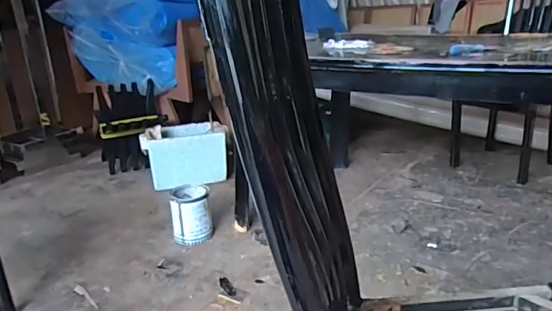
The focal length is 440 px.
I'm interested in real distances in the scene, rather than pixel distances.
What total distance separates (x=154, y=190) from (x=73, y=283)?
0.744m

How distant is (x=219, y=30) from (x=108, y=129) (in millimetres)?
2297

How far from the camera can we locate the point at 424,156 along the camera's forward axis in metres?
2.590

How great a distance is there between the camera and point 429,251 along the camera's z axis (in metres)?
1.635

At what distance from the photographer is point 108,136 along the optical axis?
2.469 m

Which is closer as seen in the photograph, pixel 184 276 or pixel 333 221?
pixel 333 221

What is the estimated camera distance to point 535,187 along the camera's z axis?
2093 mm

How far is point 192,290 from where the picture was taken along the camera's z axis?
149.2 centimetres

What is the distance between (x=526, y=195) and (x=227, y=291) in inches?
57.09

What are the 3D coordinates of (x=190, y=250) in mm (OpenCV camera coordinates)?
(-335, 372, 1737)

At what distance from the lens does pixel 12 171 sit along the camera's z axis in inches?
99.09

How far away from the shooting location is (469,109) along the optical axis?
8.320 ft

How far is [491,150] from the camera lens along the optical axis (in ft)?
8.267

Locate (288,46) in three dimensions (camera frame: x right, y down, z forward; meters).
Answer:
(0.018, -0.159, 0.647)

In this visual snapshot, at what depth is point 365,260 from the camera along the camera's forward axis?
159.3 cm

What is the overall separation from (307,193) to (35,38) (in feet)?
8.017

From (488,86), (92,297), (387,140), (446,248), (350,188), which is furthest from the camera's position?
(387,140)

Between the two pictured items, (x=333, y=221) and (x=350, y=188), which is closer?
(x=333, y=221)

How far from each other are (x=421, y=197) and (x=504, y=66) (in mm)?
1051

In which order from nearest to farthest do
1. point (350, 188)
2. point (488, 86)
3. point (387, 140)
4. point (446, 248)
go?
1. point (488, 86)
2. point (446, 248)
3. point (350, 188)
4. point (387, 140)

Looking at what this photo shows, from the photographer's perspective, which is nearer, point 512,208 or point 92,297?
point 92,297

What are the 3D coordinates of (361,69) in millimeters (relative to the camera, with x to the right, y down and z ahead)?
(256, -259, 1328)

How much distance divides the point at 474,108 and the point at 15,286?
237.0 centimetres
